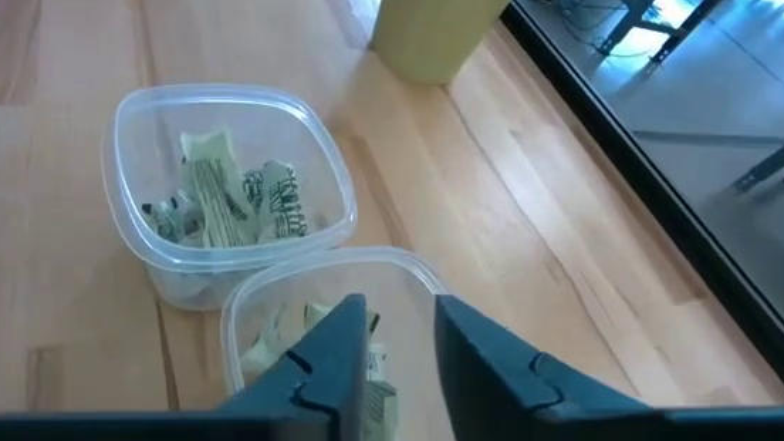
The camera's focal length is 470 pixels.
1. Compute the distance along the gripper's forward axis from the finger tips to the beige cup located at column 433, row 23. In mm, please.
257 mm
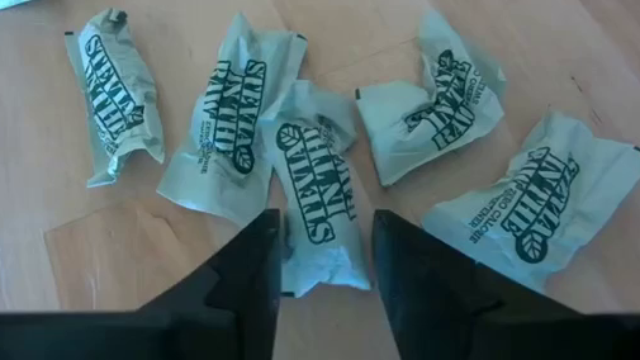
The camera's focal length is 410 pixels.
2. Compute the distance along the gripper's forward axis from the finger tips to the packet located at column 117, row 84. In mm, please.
15 mm
